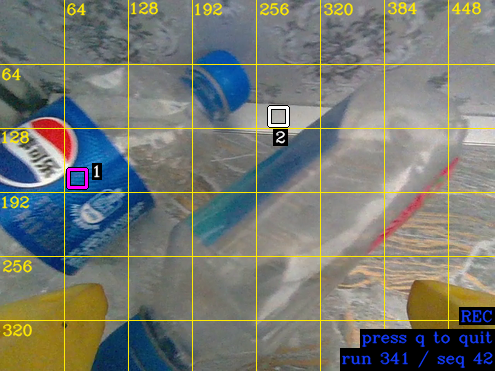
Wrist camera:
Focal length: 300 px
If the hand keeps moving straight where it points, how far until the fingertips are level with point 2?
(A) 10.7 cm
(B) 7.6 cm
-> (A) 10.7 cm
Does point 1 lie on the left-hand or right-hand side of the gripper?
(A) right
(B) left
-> (B) left
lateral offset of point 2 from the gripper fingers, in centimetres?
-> 1.3 cm to the right
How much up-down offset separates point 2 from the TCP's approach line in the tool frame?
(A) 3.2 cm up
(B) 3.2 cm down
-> (A) 3.2 cm up
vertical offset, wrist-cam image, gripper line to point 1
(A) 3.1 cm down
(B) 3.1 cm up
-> (B) 3.1 cm up
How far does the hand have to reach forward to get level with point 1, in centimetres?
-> 2.1 cm
